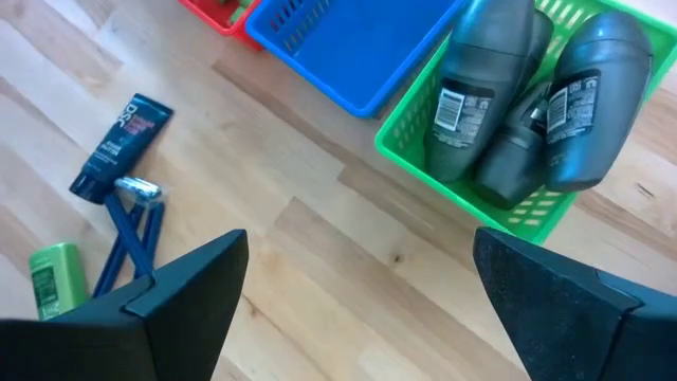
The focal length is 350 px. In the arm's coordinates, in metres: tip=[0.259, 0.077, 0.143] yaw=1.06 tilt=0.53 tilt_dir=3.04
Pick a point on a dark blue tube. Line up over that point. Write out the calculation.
Dark blue tube: pixel (121, 148)
Spot straight below the gripper: (399, 240)
Gap right in the picture ≈ -0.232 m
Gap up in the picture ≈ 0.076 m
Picture right, in the arm's axes = (cos(yaw), sin(yaw)) = (cos(1.06), sin(1.06)) = (0.489, 0.872)
Picture up, in the arm's axes = (-sin(yaw), cos(yaw)) = (-0.872, 0.489)
Move = gap right × picture right + gap up × picture up = -0.232 × (0.489, 0.872) + 0.076 × (-0.872, 0.489) = (-0.180, -0.165) m
New position = tip + move = (0.259, 0.077) + (-0.180, -0.165) = (0.079, -0.088) m
Length of the move = √((-0.180)² + (-0.165)²) = 0.244 m
Already lined up (within 0.02 m)? 0.244 ≥ 0.02, so no
